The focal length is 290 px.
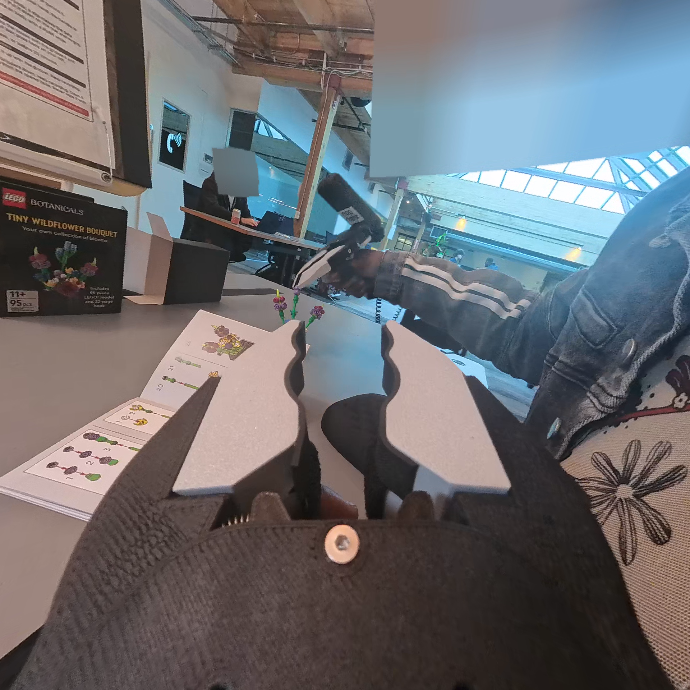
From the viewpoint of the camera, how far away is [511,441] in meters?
0.071

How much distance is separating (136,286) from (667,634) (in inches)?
24.90

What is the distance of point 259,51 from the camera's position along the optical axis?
4.357m

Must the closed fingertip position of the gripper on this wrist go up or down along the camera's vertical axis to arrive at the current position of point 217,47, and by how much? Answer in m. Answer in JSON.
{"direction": "up", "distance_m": 4.381}

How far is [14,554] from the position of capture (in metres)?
0.130

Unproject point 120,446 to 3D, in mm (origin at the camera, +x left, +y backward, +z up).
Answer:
(150, -194, -68)

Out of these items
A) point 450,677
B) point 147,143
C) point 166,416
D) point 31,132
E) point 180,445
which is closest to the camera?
point 450,677

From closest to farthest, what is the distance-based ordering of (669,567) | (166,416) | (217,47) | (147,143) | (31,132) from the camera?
1. (669,567)
2. (166,416)
3. (31,132)
4. (147,143)
5. (217,47)

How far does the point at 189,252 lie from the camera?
46.6 centimetres

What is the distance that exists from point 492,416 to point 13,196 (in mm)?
432

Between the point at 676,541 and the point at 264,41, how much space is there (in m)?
6.325

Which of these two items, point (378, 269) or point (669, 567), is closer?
point (669, 567)

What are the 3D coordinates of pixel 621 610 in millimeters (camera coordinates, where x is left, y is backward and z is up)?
(-43, -45, -41)

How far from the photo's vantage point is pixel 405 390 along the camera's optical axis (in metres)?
0.087

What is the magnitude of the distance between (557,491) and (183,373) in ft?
0.900

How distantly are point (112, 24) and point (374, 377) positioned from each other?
1.997 feet

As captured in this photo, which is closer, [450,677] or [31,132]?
[450,677]

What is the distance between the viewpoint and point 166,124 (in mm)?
4229

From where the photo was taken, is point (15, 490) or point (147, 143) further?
point (147, 143)

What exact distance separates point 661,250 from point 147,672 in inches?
14.23

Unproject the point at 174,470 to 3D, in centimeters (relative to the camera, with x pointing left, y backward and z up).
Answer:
(3.9, -6.5, -2.8)

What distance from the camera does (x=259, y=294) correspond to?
727 mm

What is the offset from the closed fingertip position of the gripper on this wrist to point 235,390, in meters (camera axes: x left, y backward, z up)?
(0.033, 0.056, -0.023)

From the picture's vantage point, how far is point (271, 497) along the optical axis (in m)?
0.059

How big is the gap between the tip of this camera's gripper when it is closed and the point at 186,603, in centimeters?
11.4

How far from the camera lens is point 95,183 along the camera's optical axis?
40.1cm

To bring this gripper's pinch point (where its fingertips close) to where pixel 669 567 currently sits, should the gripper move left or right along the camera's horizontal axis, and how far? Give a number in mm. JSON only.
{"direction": "right", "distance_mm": 156}
